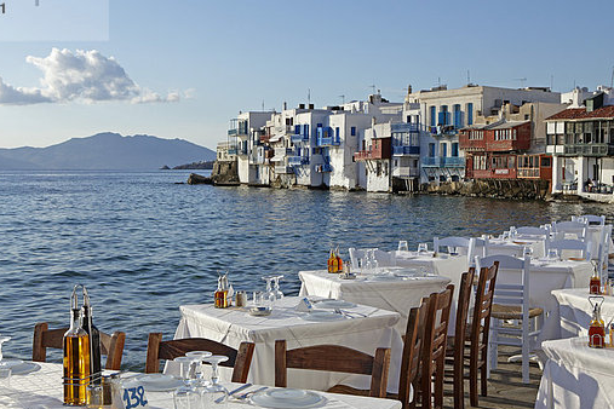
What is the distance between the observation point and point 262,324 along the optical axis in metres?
5.53

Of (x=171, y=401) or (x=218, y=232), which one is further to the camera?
(x=218, y=232)

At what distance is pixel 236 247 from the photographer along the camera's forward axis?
33780mm

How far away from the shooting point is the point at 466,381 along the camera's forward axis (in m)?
7.36

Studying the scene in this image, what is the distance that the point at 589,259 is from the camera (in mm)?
9768

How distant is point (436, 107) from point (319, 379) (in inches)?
2678

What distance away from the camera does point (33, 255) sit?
96.0 ft

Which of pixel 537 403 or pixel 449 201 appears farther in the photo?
pixel 449 201

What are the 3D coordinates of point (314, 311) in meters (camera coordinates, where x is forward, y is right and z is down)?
(5.92, 0.06, 0.83)

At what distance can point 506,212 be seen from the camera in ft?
167

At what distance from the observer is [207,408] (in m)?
3.03

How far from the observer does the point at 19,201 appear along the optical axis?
2913 inches

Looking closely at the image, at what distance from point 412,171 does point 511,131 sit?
14.4 metres

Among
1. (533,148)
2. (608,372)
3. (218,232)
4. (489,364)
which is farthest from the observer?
(533,148)

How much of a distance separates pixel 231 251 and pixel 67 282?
10669mm

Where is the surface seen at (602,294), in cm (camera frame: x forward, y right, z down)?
(665, 255, 78)

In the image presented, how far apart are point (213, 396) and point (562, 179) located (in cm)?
6012

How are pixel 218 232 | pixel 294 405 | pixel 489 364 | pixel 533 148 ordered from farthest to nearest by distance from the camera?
pixel 533 148 > pixel 218 232 > pixel 489 364 > pixel 294 405

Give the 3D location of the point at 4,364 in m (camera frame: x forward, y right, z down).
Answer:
(3.64, -1.45, 0.77)

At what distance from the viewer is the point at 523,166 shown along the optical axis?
6279 centimetres

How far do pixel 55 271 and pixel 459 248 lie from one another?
16.4 meters

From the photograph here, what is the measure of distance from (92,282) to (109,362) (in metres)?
18.5

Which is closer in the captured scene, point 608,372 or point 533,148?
point 608,372
